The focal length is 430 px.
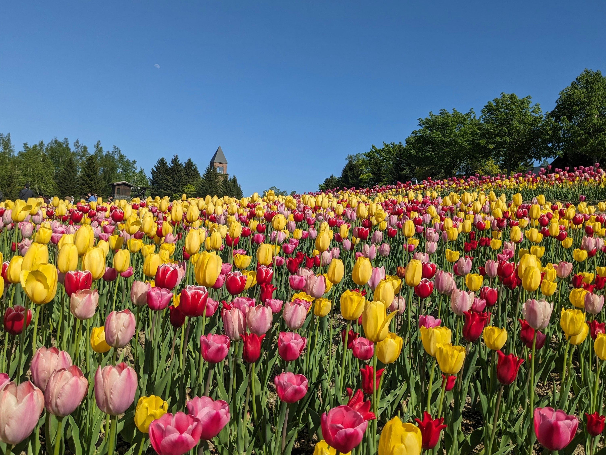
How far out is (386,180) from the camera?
6625 centimetres

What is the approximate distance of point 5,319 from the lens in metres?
1.96

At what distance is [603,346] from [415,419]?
39.6 inches

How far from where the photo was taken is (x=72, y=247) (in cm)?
251

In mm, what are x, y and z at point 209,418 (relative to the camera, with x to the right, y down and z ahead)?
(-266, 546, 1285)

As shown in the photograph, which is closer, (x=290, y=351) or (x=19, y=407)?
(x=19, y=407)

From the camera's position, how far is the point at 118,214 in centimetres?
599

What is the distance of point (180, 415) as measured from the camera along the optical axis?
122 cm

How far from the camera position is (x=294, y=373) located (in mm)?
2338

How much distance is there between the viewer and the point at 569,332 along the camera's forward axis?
2.26 meters

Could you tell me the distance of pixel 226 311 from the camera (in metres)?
2.15

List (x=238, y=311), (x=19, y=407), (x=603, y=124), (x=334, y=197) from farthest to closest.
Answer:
(x=603, y=124) → (x=334, y=197) → (x=238, y=311) → (x=19, y=407)

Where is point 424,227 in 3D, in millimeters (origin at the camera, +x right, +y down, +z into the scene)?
(1864, 4, 6583)

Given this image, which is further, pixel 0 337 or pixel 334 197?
pixel 334 197

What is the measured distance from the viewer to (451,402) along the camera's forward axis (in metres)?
2.70

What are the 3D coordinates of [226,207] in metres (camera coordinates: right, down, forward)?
(-1.26, -0.33, 7.23)

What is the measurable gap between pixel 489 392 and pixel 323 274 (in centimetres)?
121

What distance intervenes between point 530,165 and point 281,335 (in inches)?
2266

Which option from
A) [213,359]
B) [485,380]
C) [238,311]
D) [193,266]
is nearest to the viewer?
[213,359]

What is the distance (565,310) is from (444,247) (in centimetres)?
419

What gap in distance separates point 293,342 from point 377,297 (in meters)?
0.54

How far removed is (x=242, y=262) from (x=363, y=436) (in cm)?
198

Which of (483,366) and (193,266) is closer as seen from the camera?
(483,366)
